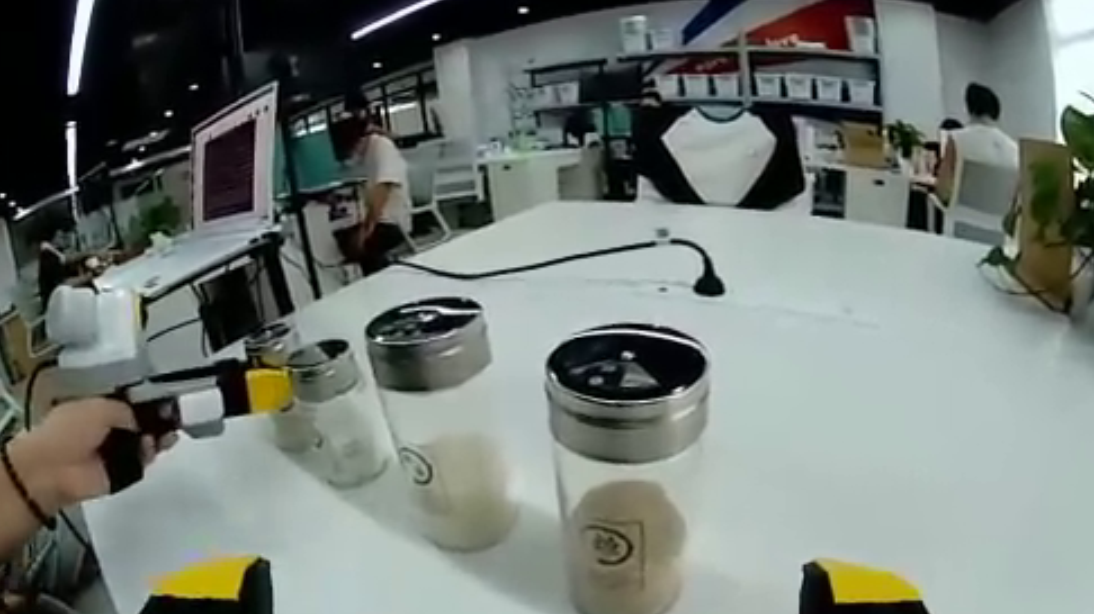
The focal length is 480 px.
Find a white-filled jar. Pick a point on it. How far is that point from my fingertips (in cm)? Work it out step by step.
Where the fingertips would meet: at (576, 547), depth ≈ 12.8 cm
White-filled jar: at (428, 345), depth ≈ 18.3 cm
Forward = object depth − fingertip depth = 18.3 − 12.8 = 5.5 cm
Right of the fingertips ≈ -5.3 cm
Down from the fingertips ≈ -5.9 cm
Distance = √(forward² + right² + down²) = √(5.5² + (-5.3)² + (-5.9)²) = 9.7 cm
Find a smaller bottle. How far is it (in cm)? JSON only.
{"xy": [332, 405], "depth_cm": 25.7}
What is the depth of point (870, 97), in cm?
316.6
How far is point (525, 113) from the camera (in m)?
5.359
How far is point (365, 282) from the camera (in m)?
0.716
